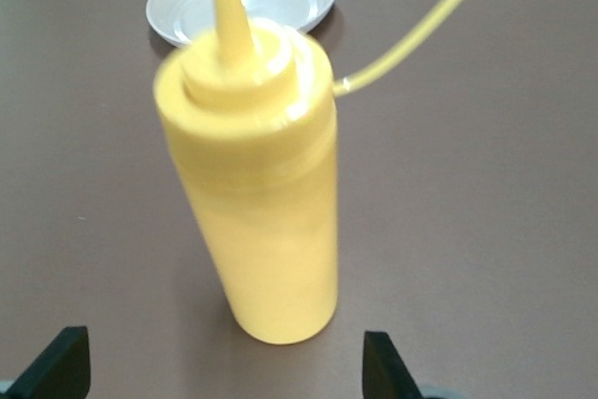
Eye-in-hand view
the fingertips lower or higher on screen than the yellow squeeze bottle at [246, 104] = lower
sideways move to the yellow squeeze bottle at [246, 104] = 0.006m to the right
